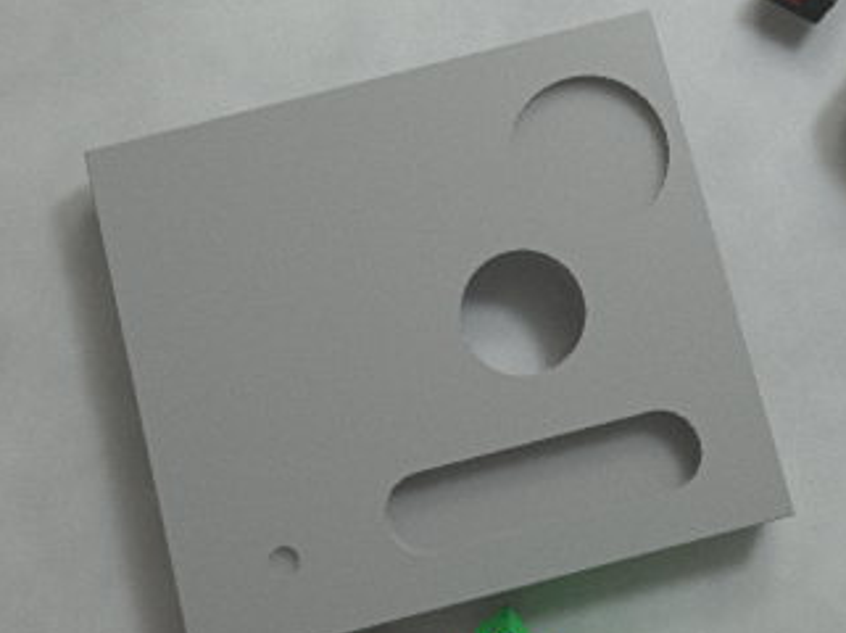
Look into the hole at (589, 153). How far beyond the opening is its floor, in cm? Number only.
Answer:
0.6
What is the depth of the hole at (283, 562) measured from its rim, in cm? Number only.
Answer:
0.3
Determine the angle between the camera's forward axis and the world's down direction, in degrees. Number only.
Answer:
5
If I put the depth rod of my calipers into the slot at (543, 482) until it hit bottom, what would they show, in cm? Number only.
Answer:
1.2
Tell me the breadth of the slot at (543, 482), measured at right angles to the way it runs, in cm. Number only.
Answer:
2.6
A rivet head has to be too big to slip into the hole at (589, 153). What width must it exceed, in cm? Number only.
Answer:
5.2
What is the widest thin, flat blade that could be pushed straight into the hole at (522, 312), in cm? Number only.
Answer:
4.0
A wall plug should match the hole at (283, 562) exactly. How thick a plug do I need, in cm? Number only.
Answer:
1.0
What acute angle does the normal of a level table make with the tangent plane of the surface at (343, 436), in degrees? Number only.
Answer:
90
